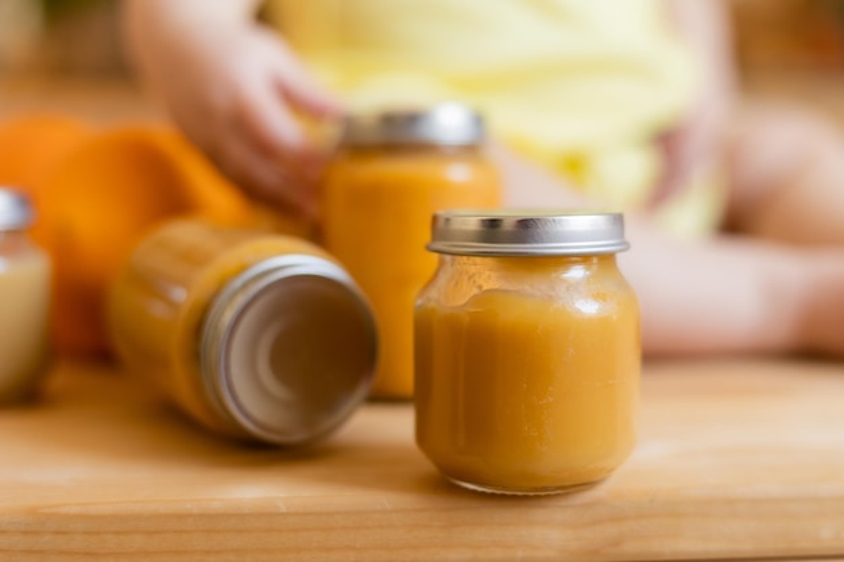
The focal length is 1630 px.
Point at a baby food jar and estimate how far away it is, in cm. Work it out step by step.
Location: (402, 212)
Edge pixels: (372, 392), (421, 112)
Apparent size = √((421 − 372)² + (392 − 112)²) = 284 px
Real size ≈ 10.0 cm
Depth = focal length × real size / apparent size = 1630 × 10.0 / 284 = 57.4 cm
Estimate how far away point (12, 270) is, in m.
0.57
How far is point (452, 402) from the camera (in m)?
0.47
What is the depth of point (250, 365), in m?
0.51
